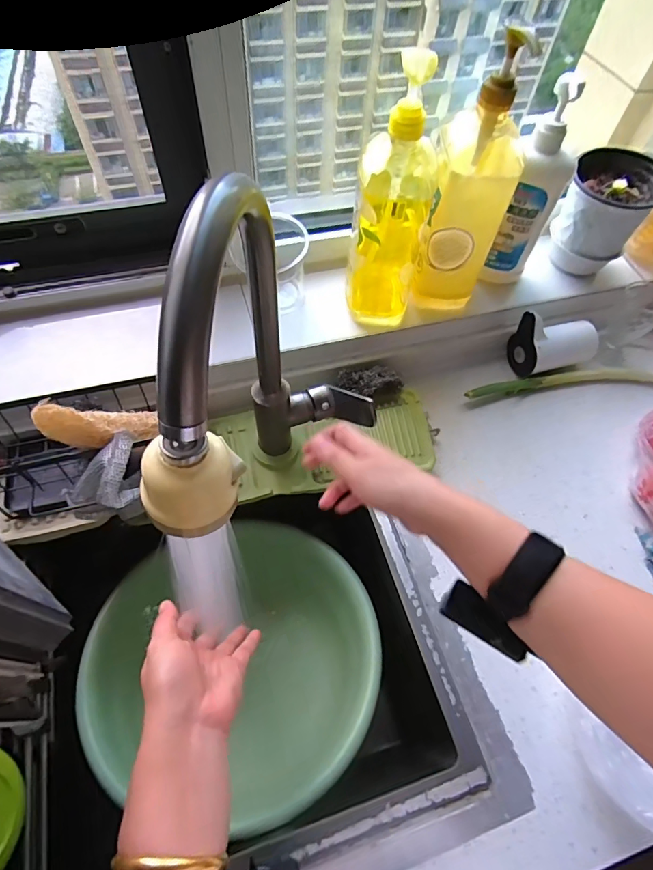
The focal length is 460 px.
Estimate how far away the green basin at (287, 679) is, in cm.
57.0
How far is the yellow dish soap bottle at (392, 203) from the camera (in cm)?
54.4
